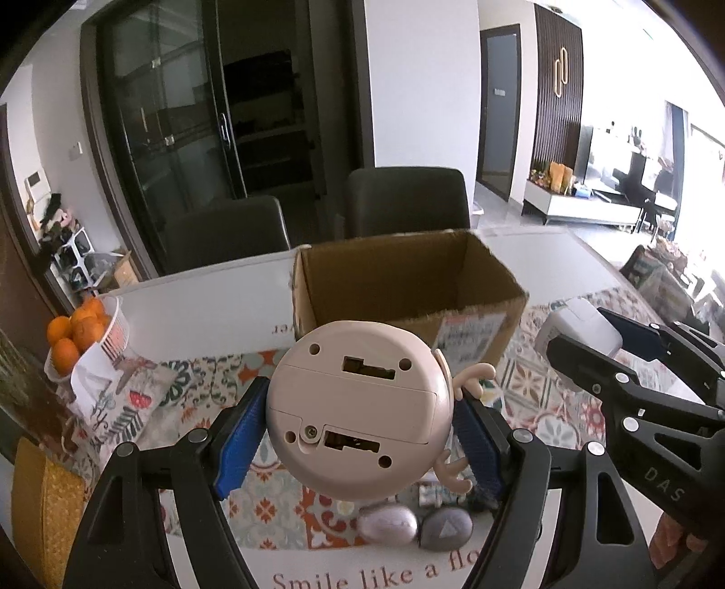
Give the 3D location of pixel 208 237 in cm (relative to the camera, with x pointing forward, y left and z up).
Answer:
(64.5, 40.0, 18.7)

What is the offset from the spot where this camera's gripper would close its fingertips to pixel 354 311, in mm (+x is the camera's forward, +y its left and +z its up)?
(281, 7, 31)

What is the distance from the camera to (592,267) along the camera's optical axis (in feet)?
1.75

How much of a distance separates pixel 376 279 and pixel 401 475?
314mm

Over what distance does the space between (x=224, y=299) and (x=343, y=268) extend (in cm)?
30.3

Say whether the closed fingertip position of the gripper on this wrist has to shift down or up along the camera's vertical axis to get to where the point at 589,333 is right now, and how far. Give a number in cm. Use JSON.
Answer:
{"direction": "up", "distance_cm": 2.2}

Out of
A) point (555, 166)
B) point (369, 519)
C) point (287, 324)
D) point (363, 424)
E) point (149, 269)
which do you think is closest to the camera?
point (363, 424)

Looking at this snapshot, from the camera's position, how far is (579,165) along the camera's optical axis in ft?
6.66

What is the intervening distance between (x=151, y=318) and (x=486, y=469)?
662 millimetres

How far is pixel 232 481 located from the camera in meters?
0.07

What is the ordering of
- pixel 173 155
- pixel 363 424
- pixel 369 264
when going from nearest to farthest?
1. pixel 363 424
2. pixel 369 264
3. pixel 173 155

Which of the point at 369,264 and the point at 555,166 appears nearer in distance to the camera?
the point at 369,264

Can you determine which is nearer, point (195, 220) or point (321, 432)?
point (321, 432)

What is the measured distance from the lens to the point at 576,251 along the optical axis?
590 mm

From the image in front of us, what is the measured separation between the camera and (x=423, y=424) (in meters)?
0.08

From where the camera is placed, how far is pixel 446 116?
114.3 centimetres

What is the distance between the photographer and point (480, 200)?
8.939ft

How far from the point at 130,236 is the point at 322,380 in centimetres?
189.6

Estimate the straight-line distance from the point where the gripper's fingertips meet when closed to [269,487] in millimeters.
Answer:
245

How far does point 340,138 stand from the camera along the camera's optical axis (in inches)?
53.44

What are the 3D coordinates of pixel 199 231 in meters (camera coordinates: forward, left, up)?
(0.638, 0.429, 0.206)

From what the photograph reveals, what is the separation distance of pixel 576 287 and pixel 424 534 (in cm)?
57.2

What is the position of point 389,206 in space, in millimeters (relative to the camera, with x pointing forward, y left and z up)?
(785, -88, 302)

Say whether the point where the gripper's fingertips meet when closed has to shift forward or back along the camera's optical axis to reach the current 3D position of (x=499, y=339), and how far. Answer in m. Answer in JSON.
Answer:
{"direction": "forward", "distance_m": 0.148}

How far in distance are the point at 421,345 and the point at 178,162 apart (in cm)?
170.9

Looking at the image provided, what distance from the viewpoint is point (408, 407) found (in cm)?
8.5

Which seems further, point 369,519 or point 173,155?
point 173,155
